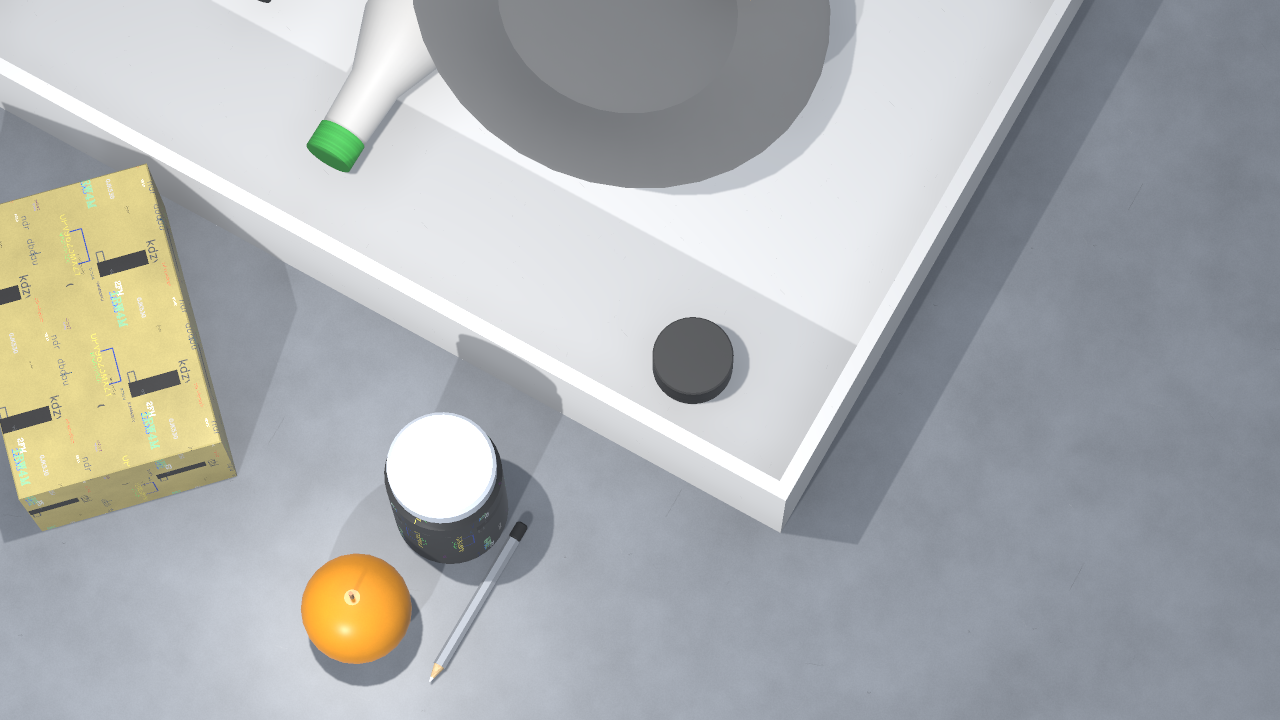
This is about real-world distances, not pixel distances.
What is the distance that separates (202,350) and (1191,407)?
1.915 feet

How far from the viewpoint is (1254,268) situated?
6.428 ft

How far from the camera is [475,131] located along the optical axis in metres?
1.982

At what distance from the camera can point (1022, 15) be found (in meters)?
2.004

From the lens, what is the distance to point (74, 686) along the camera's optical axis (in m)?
1.888

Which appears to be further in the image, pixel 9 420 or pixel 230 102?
pixel 230 102

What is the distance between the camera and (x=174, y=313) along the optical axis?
73.72 inches

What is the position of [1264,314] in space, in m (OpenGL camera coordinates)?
(0.371, 0.027, -1.951)

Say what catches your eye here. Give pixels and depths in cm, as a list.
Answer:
- pencil (478, 598): 189.5 cm
- jar (446, 488): 181.2 cm

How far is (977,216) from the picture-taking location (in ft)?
6.460

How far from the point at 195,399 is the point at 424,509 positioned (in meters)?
0.154

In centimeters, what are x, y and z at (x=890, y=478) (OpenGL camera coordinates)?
(14.7, -6.9, -192.2)

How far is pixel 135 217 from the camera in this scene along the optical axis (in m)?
1.889

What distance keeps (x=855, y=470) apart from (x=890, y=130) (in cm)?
21.3

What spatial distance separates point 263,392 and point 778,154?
1.116 feet

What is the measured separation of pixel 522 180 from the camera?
1.973 meters
